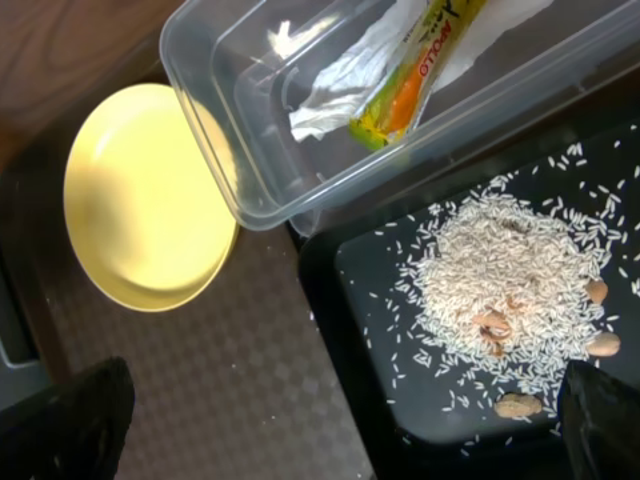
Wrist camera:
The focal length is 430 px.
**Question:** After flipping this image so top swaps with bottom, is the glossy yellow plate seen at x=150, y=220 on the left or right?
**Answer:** Left

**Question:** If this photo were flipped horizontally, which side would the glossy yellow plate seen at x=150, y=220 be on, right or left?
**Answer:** Right

